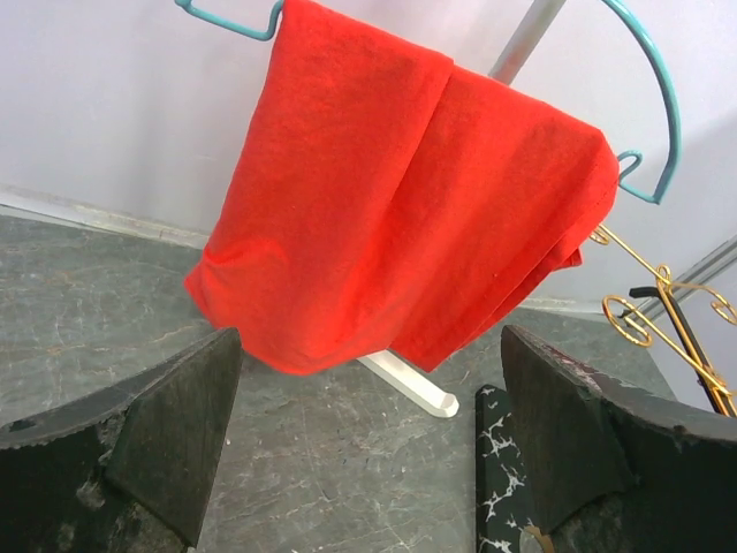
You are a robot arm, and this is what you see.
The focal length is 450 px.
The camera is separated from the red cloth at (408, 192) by 36.3 centimeters.
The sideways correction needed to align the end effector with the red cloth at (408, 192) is 3.0 centimeters right.
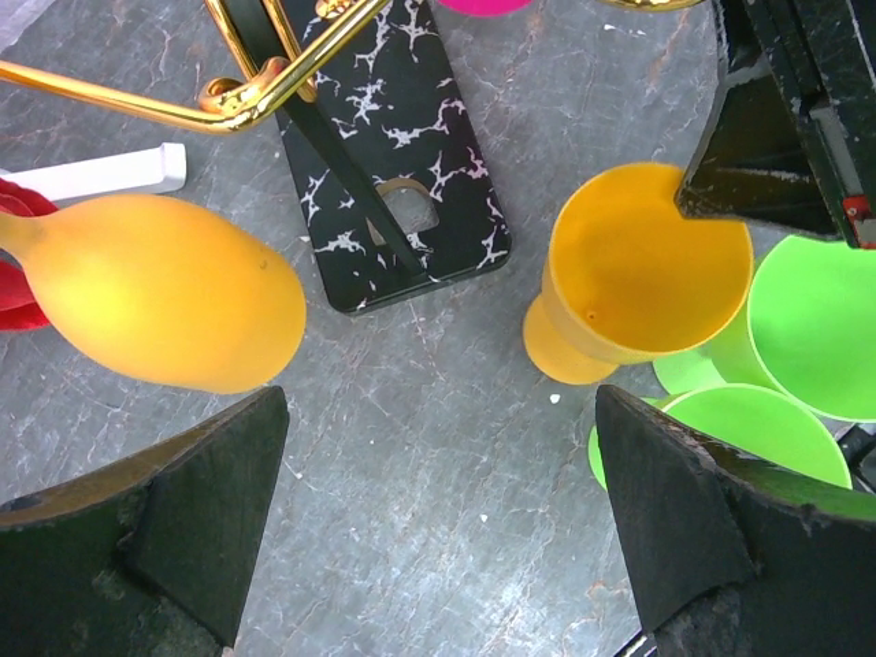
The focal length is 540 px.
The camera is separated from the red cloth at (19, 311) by 33.4 centimeters.
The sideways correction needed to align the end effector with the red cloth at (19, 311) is 26.7 centimeters left.
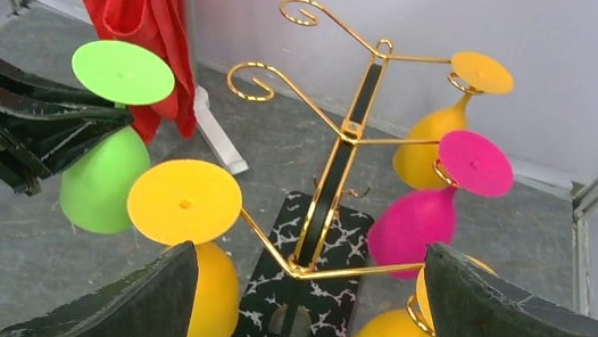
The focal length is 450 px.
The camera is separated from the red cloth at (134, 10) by 44.8 centimeters.
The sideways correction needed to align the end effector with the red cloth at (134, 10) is 18.0 centimeters left.
